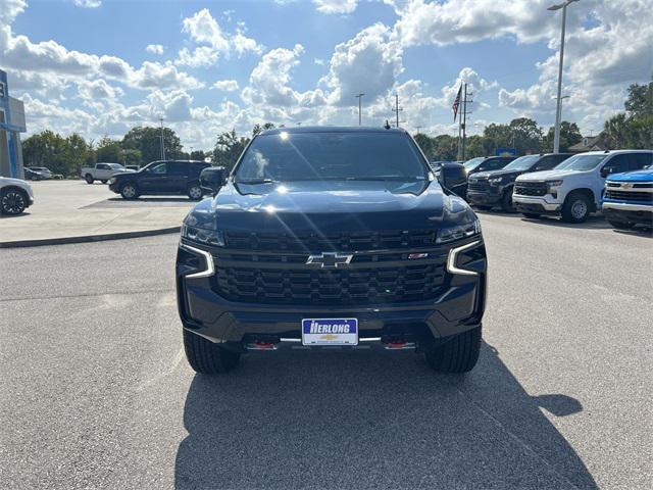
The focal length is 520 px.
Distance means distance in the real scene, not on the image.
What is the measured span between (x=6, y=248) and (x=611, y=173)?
548 inches

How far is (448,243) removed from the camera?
3111 millimetres

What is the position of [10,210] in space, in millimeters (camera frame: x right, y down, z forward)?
(-9056, -980, 14945)

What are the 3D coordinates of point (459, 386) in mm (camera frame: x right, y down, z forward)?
(912, 968, 3568)

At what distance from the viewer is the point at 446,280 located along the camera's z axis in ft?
10.2

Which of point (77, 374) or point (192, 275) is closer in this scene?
point (192, 275)

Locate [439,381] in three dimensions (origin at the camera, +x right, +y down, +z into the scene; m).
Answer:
(0.79, 0.96, 3.66)

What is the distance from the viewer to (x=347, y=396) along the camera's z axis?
344 centimetres

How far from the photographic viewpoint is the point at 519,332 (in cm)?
470

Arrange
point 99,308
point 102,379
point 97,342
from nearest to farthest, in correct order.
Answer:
point 102,379, point 97,342, point 99,308

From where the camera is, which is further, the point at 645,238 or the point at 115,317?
the point at 645,238

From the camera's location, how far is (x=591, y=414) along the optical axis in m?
3.14

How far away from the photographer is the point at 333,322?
9.83 ft

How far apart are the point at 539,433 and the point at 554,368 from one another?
3.49 ft

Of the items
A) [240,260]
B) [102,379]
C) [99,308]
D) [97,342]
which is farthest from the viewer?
[99,308]

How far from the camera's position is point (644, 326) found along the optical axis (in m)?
4.86

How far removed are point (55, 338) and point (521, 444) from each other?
395cm

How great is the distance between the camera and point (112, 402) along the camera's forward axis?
3381 mm

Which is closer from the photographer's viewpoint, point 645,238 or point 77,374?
point 77,374

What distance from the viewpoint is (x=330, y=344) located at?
3.02m

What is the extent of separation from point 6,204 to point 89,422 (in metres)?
14.1

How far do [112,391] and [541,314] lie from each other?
399 centimetres

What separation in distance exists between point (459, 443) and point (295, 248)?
1.41 meters
